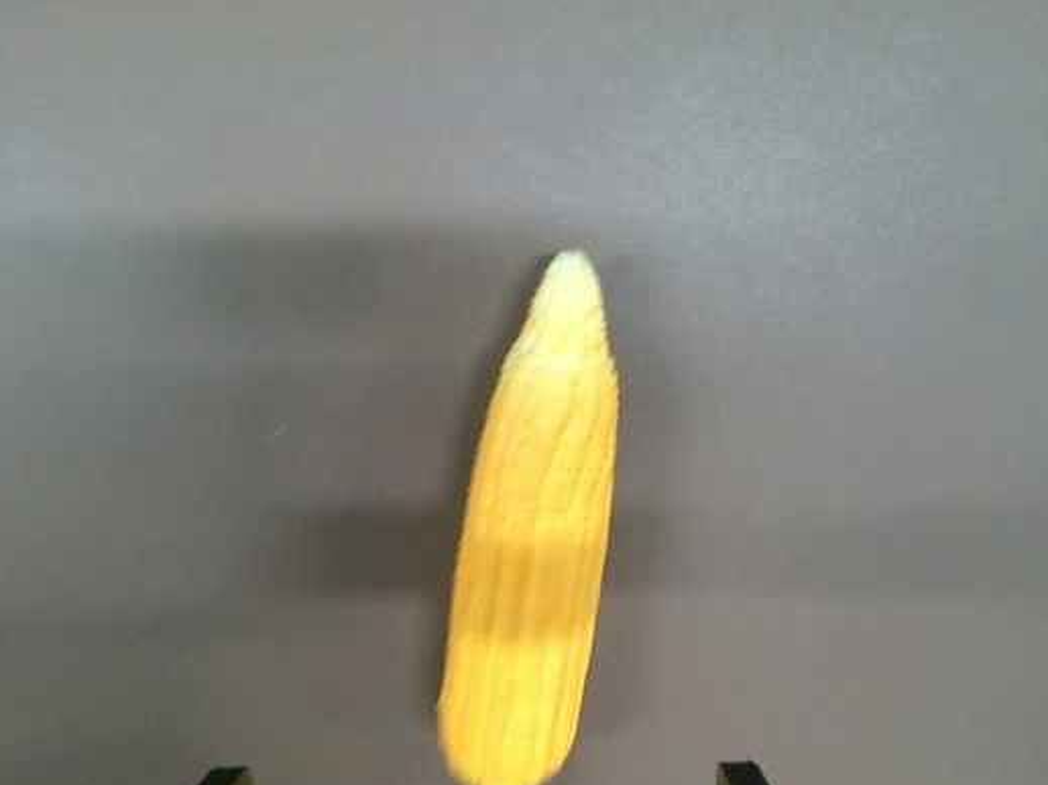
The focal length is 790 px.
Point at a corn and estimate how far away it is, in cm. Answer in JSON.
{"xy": [532, 546], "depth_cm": 23.6}
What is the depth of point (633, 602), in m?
0.293
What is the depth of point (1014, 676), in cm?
29.9
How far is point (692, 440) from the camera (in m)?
0.274
